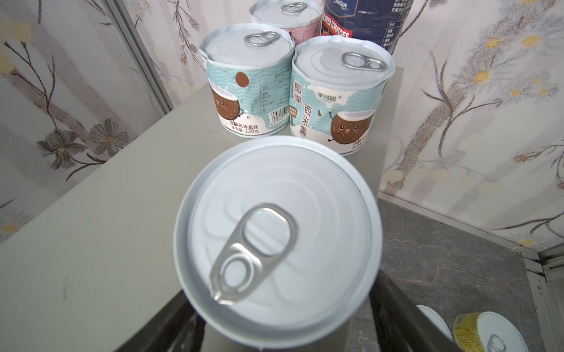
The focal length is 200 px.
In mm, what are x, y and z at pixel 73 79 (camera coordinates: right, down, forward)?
(-546, -212, 503)

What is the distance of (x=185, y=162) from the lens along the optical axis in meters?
0.166

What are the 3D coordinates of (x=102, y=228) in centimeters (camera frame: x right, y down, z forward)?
(-12.4, 3.7, 13.2)

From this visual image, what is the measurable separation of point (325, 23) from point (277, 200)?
0.591 feet

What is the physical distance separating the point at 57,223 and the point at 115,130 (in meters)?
0.651

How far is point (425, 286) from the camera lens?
0.432 meters

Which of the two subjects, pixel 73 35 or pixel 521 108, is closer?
pixel 521 108

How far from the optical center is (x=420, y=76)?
14.63 inches

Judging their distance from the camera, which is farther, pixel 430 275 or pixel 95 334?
pixel 430 275

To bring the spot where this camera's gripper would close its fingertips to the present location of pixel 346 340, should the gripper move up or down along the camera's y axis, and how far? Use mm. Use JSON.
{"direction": "down", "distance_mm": 32}

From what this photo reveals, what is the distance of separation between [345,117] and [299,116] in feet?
0.126

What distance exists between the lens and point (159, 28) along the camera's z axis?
53.4 cm

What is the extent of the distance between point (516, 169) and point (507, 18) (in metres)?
0.285

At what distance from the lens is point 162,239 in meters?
0.129

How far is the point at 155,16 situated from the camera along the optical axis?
0.513m

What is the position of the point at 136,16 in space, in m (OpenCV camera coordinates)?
(-0.413, -0.384, 0.535)

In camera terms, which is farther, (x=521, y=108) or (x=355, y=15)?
(x=521, y=108)

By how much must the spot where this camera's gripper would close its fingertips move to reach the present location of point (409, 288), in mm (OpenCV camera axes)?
(258, 190, 335)

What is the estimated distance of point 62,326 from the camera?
10.2 centimetres

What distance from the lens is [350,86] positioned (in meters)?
0.125

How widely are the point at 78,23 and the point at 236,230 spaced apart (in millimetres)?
725

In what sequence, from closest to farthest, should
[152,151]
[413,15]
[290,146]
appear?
[290,146] → [152,151] → [413,15]

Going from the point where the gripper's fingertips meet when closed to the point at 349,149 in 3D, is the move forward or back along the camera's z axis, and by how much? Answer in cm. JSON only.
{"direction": "forward", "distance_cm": 7.6}

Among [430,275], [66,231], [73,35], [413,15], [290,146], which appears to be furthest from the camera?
[73,35]

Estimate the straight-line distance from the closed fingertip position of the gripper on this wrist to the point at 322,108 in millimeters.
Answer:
106

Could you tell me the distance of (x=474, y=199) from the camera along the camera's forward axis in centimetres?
49.0

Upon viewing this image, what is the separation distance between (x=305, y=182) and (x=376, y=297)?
54 millimetres
